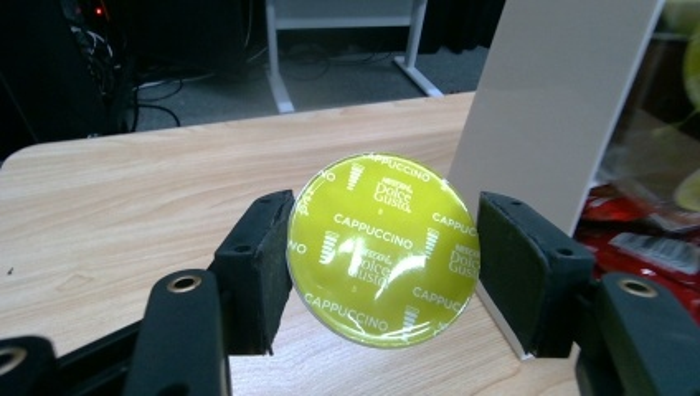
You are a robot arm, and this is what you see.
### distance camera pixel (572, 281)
Roughly 6.7 centimeters from the viewpoint.

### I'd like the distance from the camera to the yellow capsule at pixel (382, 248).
Roughly 8.1 centimeters from the viewpoint.

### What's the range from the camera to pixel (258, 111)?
Roughly 157.4 centimeters.

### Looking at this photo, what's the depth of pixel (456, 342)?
The depth is 24.1 centimeters.

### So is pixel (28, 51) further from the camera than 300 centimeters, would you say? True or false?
false

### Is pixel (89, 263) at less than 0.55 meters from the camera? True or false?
true

